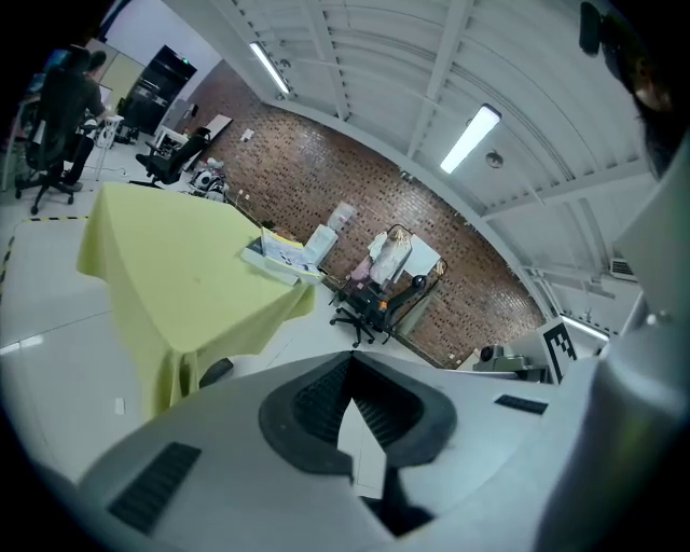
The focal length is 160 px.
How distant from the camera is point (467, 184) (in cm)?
226.2

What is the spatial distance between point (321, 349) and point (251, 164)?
3.775 m

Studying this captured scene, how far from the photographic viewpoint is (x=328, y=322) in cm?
188.4

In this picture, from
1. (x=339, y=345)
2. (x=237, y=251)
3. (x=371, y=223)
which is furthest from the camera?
(x=371, y=223)

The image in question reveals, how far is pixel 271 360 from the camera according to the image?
978 mm

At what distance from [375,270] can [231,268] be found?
206.1 centimetres

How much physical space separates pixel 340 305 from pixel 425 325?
164.3 cm

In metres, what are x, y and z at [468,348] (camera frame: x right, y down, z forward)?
(2.469, 1.553, 2.722)

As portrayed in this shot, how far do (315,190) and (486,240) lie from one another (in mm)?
3293

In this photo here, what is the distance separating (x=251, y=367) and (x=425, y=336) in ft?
9.451

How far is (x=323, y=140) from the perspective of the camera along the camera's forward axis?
2.585m

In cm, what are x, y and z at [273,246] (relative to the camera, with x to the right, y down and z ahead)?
(-25.3, -9.2, 51.6)

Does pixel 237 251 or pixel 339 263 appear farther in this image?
pixel 339 263

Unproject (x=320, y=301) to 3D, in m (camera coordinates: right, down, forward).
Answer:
(-0.382, 0.388, 2.217)

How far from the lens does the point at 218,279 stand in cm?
29.6

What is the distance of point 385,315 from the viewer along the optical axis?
1.766 m

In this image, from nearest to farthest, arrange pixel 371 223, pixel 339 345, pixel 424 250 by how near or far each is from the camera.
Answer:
pixel 339 345 → pixel 424 250 → pixel 371 223

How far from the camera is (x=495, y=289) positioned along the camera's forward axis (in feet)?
8.318

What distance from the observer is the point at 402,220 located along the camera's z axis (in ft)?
8.541

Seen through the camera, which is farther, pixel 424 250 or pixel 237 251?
pixel 424 250

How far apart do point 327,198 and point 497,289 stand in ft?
12.102

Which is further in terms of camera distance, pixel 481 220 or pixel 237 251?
pixel 481 220

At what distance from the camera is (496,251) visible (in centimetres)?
245.0
